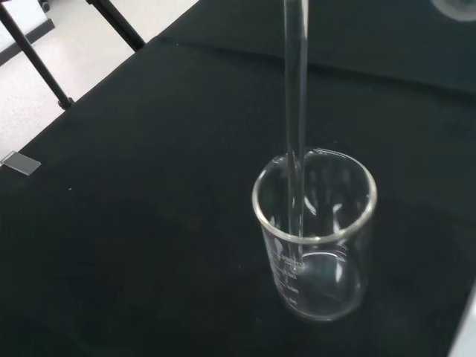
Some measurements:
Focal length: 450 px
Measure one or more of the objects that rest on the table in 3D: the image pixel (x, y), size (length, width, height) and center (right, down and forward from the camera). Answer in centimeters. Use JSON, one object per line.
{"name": "clear glass beaker", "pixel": [321, 274], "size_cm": [6.6, 6.5, 9.6], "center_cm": [5.0, 3.9, 28.6]}

